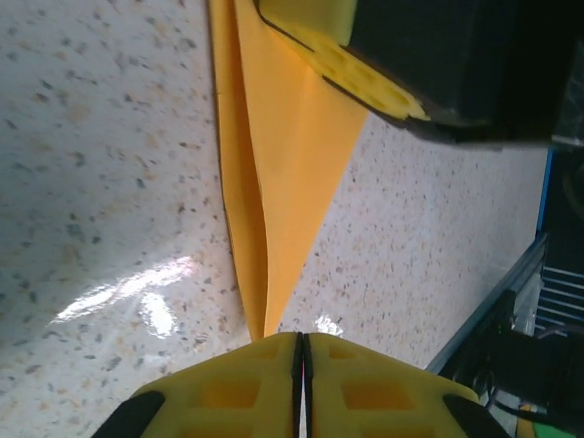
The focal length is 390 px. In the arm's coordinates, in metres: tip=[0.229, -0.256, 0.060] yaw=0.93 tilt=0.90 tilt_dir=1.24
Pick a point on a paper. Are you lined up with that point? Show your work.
Paper: pixel (290, 130)
Where the gripper would land, going straight down: (182, 290)
Gap right in the image ≈ 0.049 m
Gap up in the image ≈ 0.050 m
Image right, in the arm's axes = (cos(yaw), sin(yaw)) = (cos(0.93), sin(0.93)) = (0.598, 0.802)
Image up, in the arm's axes = (-sin(yaw), cos(yaw)) = (-0.802, 0.598)
Move = gap right × image right + gap up × image up = 0.049 × (0.598, 0.802) + 0.050 × (-0.802, 0.598) = (-0.011, 0.069) m
Goal = tip + move = (0.229, -0.256) + (-0.011, 0.069) = (0.218, -0.187) m
Length of the move = √((-0.011)² + 0.069²) = 0.070 m
Lined up (within 0.02 m)? 0.070 ≥ 0.02, so no
